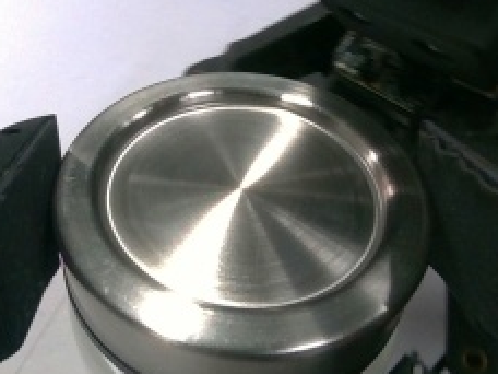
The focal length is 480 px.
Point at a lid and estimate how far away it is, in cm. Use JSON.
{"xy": [241, 204], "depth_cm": 9.3}
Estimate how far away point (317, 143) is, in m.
0.104
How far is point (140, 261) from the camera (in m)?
0.085
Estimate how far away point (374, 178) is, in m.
0.098
